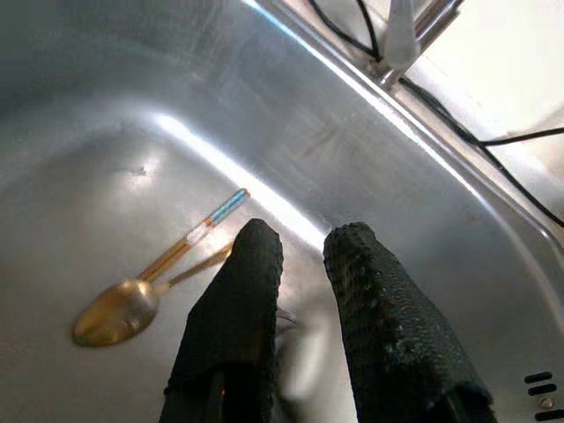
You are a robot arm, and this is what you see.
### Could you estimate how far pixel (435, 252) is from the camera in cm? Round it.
37 cm

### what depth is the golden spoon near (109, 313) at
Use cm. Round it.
28 cm

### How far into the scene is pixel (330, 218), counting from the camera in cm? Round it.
41 cm

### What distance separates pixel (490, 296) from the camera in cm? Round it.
33 cm

